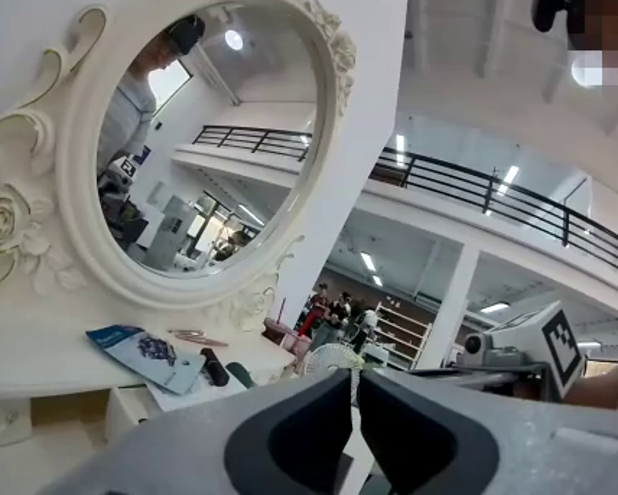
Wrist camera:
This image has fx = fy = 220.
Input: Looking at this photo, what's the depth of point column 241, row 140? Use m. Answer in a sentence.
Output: The estimated depth of point column 241, row 140 from the camera is 4.650 m.
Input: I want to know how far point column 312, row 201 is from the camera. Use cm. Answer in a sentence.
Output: Point column 312, row 201 has a depth from the camera of 62.0 cm.
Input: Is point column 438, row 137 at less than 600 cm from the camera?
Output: Yes
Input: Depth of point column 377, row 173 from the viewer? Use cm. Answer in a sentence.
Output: Looking through the camera, point column 377, row 173 is about 332.1 cm away.
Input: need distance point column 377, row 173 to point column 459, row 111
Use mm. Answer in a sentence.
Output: The Euclidean distance from point column 377, row 173 to point column 459, row 111 measures 2131 mm.
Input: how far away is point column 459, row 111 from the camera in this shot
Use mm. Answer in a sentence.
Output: Point column 459, row 111 appears at a camera distance of 3094 mm.
